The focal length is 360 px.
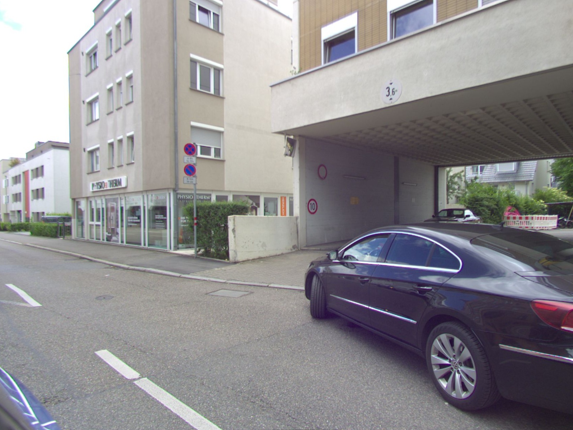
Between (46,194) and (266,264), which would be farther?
(46,194)

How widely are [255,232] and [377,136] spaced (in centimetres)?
567

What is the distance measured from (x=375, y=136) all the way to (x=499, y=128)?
4103mm

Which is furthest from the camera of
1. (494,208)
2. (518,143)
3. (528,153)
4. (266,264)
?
(494,208)

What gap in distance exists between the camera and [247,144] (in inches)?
675

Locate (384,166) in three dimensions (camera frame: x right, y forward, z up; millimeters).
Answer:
(4643, 16739, 2255)

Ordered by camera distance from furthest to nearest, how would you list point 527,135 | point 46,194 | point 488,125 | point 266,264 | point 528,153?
point 46,194
point 528,153
point 527,135
point 488,125
point 266,264

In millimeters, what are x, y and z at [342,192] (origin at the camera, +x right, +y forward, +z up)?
(2304, 14448, 879)

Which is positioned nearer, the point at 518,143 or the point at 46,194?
the point at 518,143

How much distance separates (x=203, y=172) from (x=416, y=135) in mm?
8744

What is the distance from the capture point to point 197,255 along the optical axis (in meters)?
12.4

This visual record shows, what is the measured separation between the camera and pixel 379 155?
1646 cm

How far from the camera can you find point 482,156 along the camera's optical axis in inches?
696

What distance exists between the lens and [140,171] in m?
16.4

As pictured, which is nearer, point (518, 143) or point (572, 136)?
point (572, 136)

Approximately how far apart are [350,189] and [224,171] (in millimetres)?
5709

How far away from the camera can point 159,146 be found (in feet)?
49.5

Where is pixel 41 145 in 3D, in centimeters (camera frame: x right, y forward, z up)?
(-3638, 5506, 1000)

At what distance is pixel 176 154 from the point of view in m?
14.5

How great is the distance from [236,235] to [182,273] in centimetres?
197

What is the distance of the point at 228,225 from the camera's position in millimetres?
11545

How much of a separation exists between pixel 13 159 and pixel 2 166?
8.32ft

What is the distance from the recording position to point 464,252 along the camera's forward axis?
295 cm
